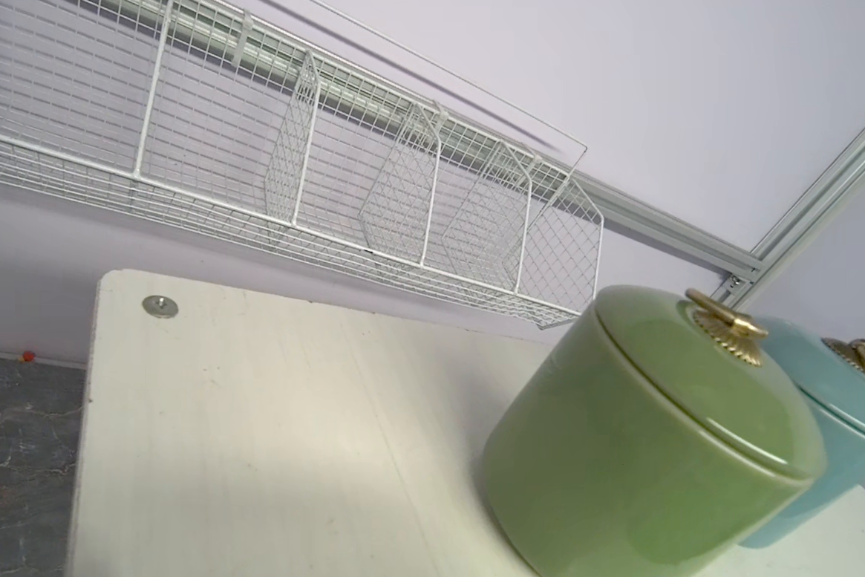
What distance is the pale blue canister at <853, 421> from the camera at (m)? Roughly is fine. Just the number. 0.19
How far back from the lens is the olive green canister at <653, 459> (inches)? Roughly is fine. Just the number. 5
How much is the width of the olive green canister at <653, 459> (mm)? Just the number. 95
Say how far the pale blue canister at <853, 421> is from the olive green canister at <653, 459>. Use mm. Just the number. 118
